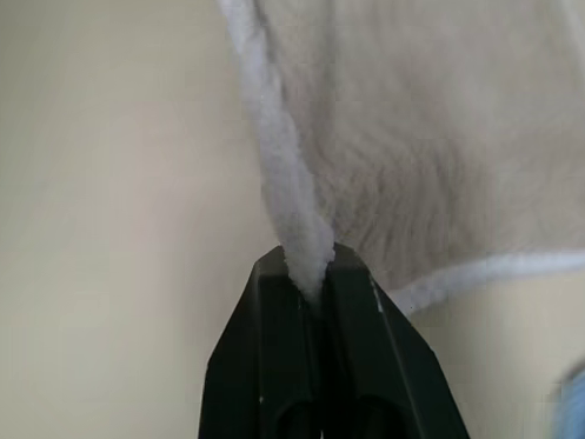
Q: Does the camera see the spot at pixel 338,304 at a greater distance than the spot at pixel 542,412?
A: No
Q: Ranking the spot at pixel 334,254 and the spot at pixel 552,419 by distance from the camera, which comes out farther?
A: spot at pixel 552,419
Q: nearer the camera? the spot at pixel 563,371 or the spot at pixel 339,334
A: spot at pixel 339,334
Q: Need depth of the spot at pixel 553,425 from the camera. Report lengths in meters. Number only.
A: 0.186
Q: how far is the spot at pixel 338,304 from the spot at pixel 339,334 in real life
Report lengths in meters. Number only.
A: 0.005
